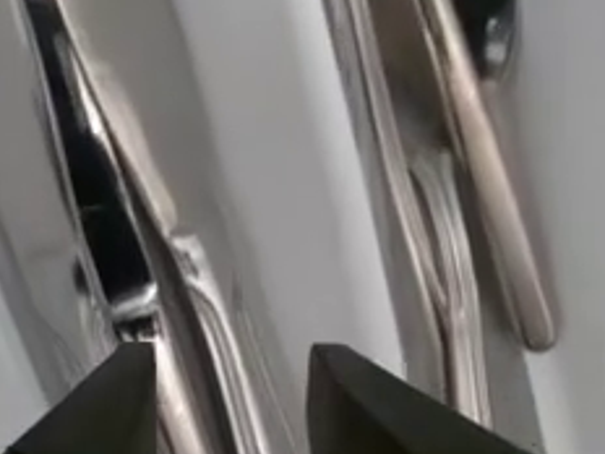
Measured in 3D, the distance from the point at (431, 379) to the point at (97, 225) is 0.072 m.
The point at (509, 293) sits 0.176 m from the camera.
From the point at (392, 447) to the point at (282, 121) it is 0.069 m.
